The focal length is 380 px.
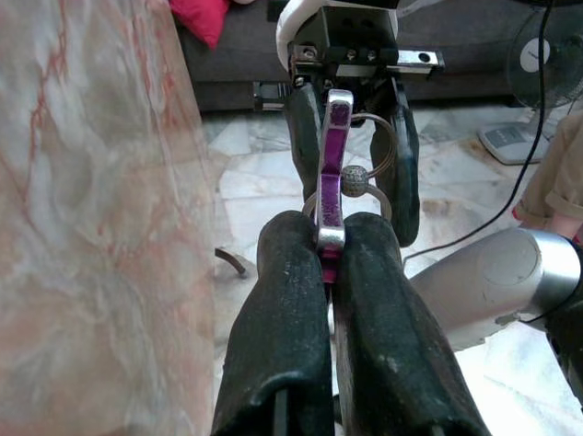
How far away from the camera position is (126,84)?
43.4cm

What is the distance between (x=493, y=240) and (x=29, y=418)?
0.381 m

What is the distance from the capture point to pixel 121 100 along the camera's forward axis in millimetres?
410

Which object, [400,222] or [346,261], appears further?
[400,222]

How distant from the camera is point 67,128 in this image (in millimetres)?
295

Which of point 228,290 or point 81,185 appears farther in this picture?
point 228,290

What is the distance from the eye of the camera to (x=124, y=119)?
0.411m

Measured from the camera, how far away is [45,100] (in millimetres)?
272

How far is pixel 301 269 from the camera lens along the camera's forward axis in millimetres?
72

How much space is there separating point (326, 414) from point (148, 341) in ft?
1.185

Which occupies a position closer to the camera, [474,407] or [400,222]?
[474,407]

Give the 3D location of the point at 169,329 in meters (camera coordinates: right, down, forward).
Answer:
(-0.147, 0.135, 0.451)

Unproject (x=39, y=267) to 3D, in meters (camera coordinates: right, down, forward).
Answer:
(-0.158, 0.031, 0.234)

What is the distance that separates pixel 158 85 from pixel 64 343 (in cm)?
40.9

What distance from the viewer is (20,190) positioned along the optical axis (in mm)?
229

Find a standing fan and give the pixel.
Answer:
[529,56]

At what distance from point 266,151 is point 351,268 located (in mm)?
1303

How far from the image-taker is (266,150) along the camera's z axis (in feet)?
4.444
